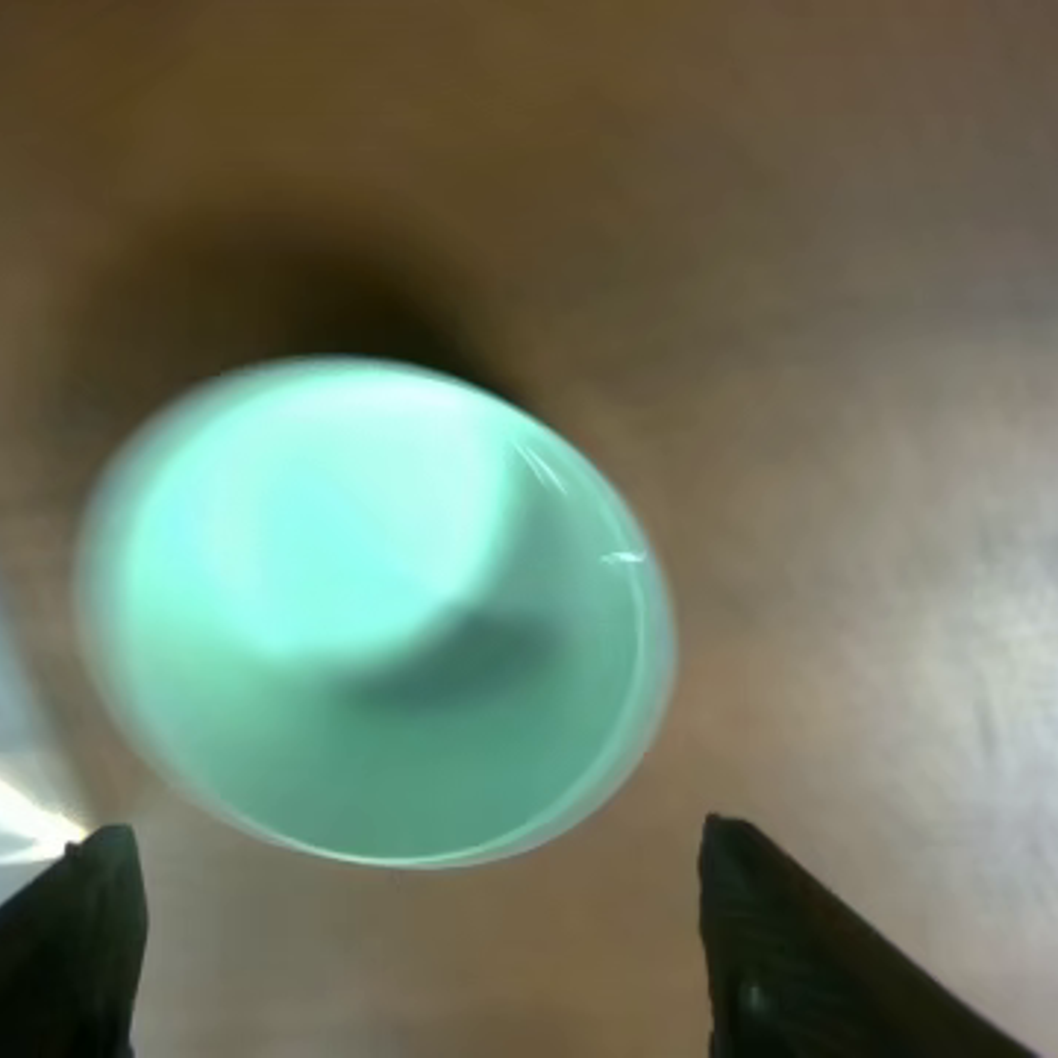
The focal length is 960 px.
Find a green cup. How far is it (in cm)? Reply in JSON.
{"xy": [380, 636], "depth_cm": 25.2}
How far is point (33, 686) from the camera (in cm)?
27.9
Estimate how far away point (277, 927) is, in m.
0.302
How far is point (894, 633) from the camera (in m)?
0.231
